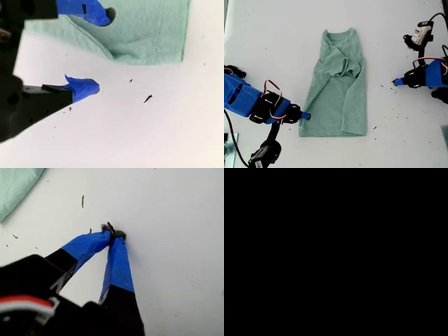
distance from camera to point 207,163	25.2 cm
